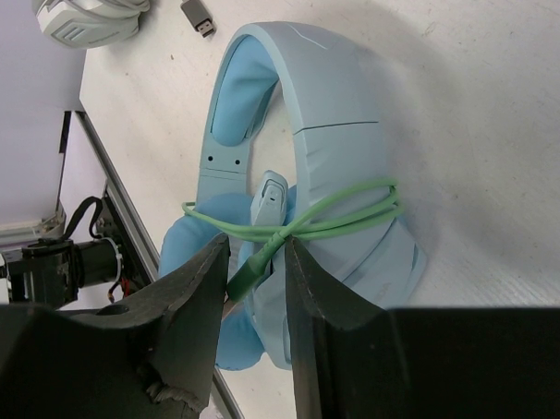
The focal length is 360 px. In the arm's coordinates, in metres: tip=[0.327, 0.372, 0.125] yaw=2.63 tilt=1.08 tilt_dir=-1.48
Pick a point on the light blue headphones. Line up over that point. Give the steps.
Light blue headphones: at (379, 261)
Where the gripper would land: (265, 241)
Offset right in the image ≈ 0.023 m
Offset up in the image ≈ -0.013 m
Image right, in the arm's axes = (cos(yaw), sin(yaw)) = (cos(2.63), sin(2.63)) = (-0.872, 0.490)
Image up, in the arm's axes = (-sin(yaw), cos(yaw)) = (-0.490, -0.872)
Move = offset right × image right + offset up × image up = 0.023 × (-0.872, 0.490) + (-0.013) × (-0.490, -0.872) = (-0.014, 0.023) m
Goal = tip + move = (0.327, 0.372) + (-0.014, 0.023) = (0.313, 0.395) m
Length of the move = √((-0.014)² + 0.023²) = 0.027 m
Lined up before moving (within 0.02 m)? 0.027 ≥ 0.02, so no
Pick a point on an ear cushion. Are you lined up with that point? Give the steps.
Ear cushion: at (239, 350)
Where the gripper would land: (265, 241)
Offset right in the image ≈ -0.044 m
Offset up in the image ≈ -0.072 m
Image right, in the arm's axes = (cos(yaw), sin(yaw)) = (cos(2.63), sin(2.63)) = (-0.872, 0.490)
Image up, in the arm's axes = (-sin(yaw), cos(yaw)) = (-0.490, -0.872)
Move = offset right × image right + offset up × image up = -0.044 × (-0.872, 0.490) + (-0.072) × (-0.490, -0.872) = (0.074, 0.041) m
Goal = tip + move = (0.327, 0.372) + (0.074, 0.041) = (0.401, 0.413) m
Length of the move = √(0.074² + 0.041²) = 0.085 m
Lined up (within 0.02 m)? 0.085 ≥ 0.02, so no
